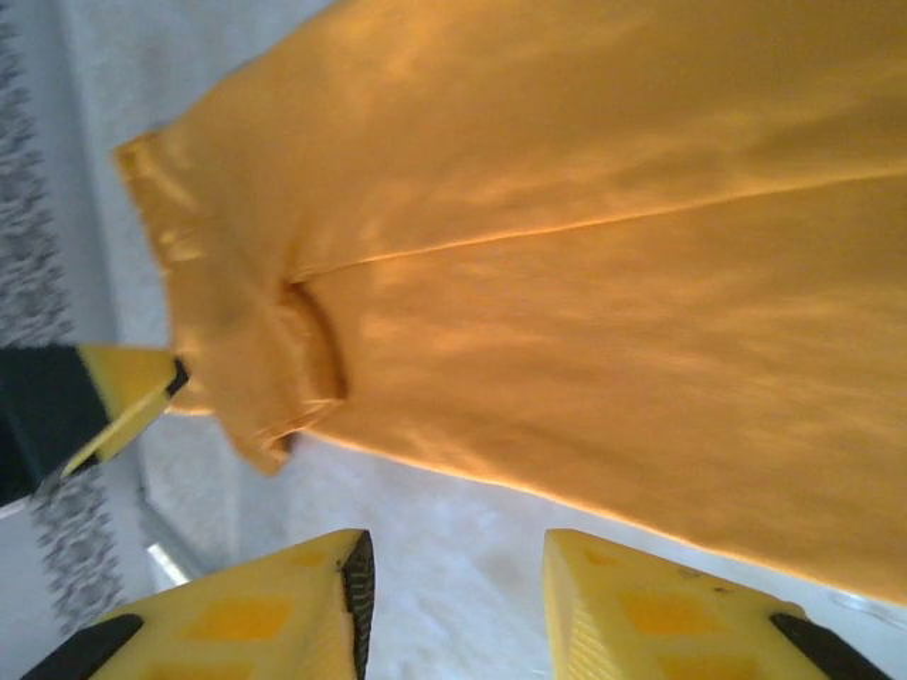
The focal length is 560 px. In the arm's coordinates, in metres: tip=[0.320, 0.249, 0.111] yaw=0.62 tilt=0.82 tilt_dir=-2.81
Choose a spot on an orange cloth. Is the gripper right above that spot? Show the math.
Orange cloth: pixel (571, 251)
Where the gripper would land: (700, 410)
Gap right in the picture ≈ -0.046 m
Gap up in the picture ≈ 0.044 m
Picture right, in the arm's axes = (cos(yaw), sin(yaw)) = (cos(0.62), sin(0.62)) = (0.814, 0.581)
Picture up, in the arm's axes = (-sin(yaw), cos(yaw)) = (-0.581, 0.814)
Move = gap right × picture right + gap up × picture up = -0.046 × (0.814, 0.581) + 0.044 × (-0.581, 0.814) = (-0.063, 0.009) m
New position = tip + move = (0.320, 0.249) + (-0.063, 0.009) = (0.257, 0.258) m
Distance to move = √((-0.063)² + 0.009²) = 0.064 m
Lined up (within 0.02 m)? 0.064 ≥ 0.02, so no
